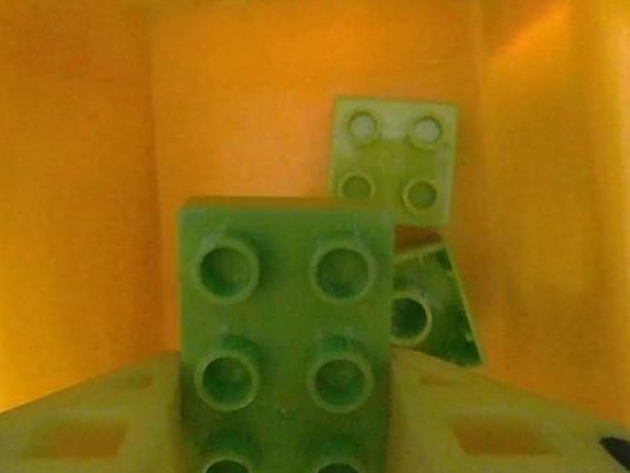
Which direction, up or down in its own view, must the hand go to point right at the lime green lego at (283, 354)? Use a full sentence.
In the camera picture, the vertical way to aim at the lime green lego at (283, 354) is up.
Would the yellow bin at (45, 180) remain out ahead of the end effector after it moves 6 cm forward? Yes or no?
no
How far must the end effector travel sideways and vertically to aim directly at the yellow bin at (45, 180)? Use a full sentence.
The gripper is lined up with the yellow bin at (45, 180) once it moves 4.9 cm to the left and 2.0 cm up.
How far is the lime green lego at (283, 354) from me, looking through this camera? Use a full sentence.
The camera's distance to the lime green lego at (283, 354) comes out to 8.1 cm.
